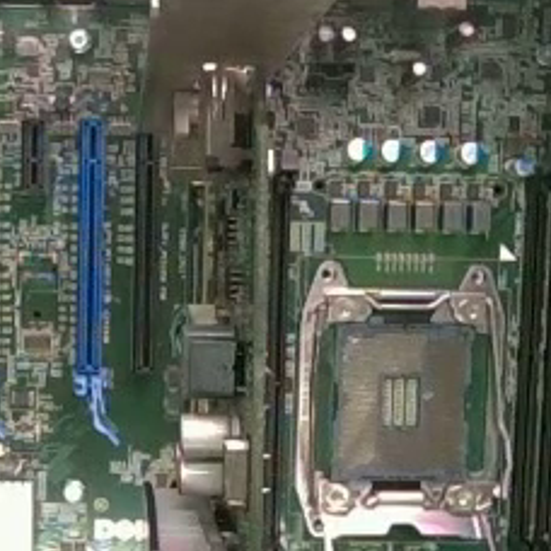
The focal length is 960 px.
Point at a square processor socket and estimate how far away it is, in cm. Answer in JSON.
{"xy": [399, 378], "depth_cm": 35.4}
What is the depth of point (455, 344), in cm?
35.3
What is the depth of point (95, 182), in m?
0.338
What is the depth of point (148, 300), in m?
0.349
